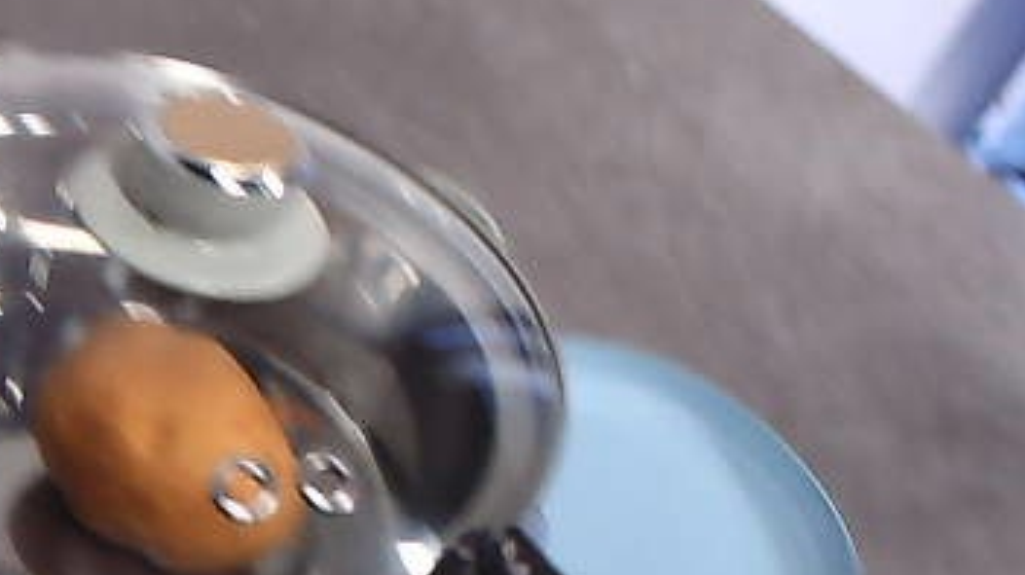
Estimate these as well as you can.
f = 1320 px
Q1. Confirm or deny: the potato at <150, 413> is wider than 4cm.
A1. yes

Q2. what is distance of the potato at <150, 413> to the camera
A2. About 393mm from the camera.

